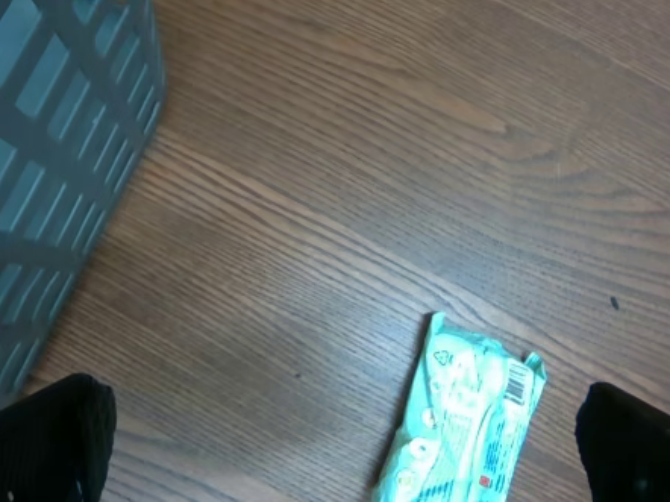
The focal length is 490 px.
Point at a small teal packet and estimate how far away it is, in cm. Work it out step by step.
Location: (475, 396)
Edges: (406, 406), (522, 445)
Apparent size = √((522 - 406)² + (445 - 406)²) = 122 px
Actual size ≈ 7.3 cm
Depth = focal length · actual size / apparent size = 490 · 7.3 / 122 = 29.3 cm
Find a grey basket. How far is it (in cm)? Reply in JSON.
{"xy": [9, 78], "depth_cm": 14.1}
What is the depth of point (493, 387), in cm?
29.3
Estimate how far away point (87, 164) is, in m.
0.222
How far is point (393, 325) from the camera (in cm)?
31.9
